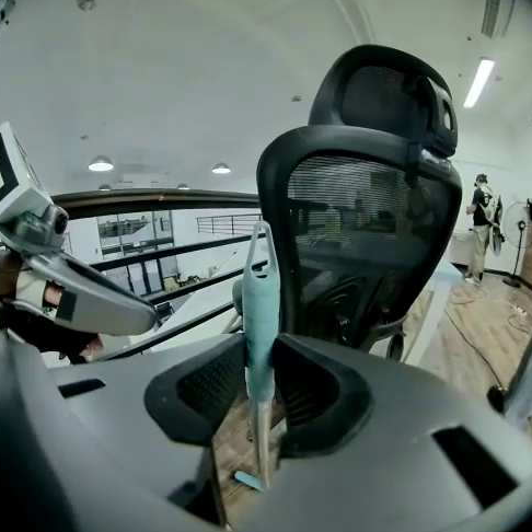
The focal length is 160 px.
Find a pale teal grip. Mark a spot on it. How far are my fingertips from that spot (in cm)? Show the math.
Where the fingertips would meet: at (249, 331), depth ≈ 10.7 cm
Pale teal grip: at (261, 286), depth ≈ 10.0 cm
Ahead = object depth − fingertip depth = 10.0 − 10.7 = -0.7 cm
Right of the fingertips ≈ 0.8 cm
Down from the fingertips ≈ -3.3 cm
Total distance = √(ahead² + right² + down²) = √((-0.7)² + 0.8² + (-3.3)²) = 3.5 cm
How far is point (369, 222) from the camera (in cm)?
25.2
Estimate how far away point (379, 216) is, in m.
0.248
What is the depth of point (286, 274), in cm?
26.0
